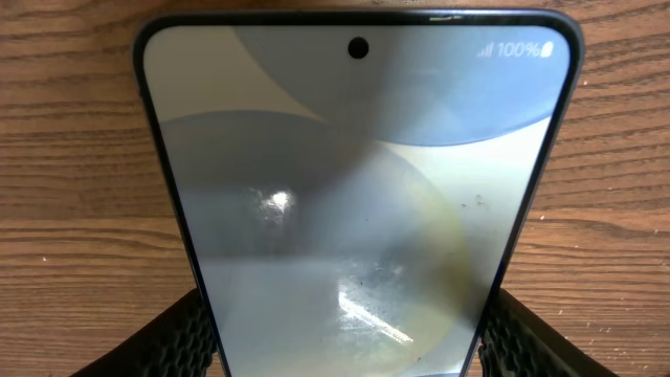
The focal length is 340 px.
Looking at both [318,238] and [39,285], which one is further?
[39,285]

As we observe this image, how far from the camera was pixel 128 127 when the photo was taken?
0.131m

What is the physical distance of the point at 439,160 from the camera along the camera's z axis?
0.067m

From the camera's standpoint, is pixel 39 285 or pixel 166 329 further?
pixel 39 285

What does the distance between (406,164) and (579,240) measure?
5.33 inches

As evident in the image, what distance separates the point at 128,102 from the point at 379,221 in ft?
0.358

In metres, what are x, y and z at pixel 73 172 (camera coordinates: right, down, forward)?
(-0.109, -0.007, 0.140)

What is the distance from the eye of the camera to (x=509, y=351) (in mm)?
76

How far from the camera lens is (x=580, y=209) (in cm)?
14.8

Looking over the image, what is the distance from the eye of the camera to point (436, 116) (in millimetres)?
62

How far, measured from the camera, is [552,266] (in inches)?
6.42

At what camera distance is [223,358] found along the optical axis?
0.322 feet

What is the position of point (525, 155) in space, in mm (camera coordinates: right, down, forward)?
(37, -6, 66)

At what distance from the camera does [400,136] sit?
64mm

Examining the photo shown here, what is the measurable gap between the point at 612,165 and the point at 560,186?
0.021m
